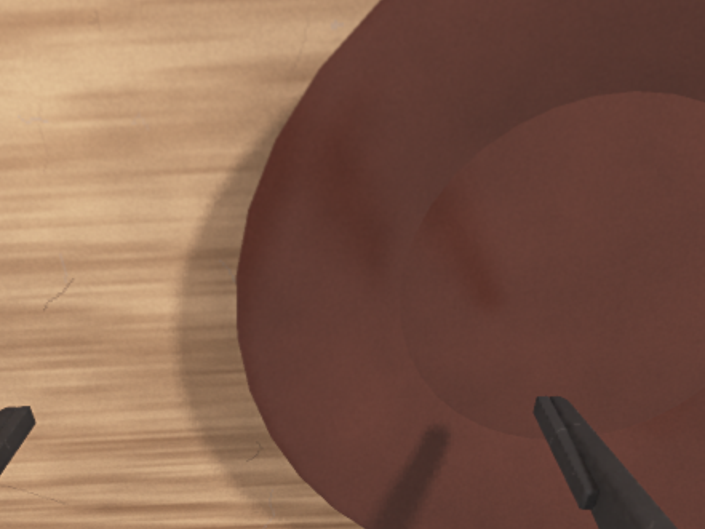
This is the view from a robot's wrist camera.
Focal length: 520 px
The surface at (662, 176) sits 10.4 cm from the camera.
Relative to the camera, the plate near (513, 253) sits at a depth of 10.9 cm.
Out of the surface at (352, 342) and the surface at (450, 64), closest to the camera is the surface at (450, 64).
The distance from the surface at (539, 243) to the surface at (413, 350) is 3.6 cm.
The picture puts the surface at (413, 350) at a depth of 11.9 cm.
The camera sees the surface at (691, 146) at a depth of 10.1 cm.
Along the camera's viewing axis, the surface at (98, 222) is 10.6 cm out.
